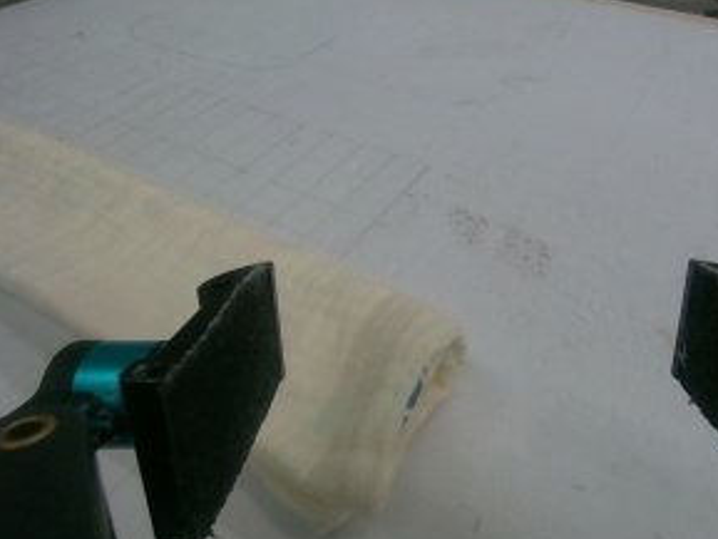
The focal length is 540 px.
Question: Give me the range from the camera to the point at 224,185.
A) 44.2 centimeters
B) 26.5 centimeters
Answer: B

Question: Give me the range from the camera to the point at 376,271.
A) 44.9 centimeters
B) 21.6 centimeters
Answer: B

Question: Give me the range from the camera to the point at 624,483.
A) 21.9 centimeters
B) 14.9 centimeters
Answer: B

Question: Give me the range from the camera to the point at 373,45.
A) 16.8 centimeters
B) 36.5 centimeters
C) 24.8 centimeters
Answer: B

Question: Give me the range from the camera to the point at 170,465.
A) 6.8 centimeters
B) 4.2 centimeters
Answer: A

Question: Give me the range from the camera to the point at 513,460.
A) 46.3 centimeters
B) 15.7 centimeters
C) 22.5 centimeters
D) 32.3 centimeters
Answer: B

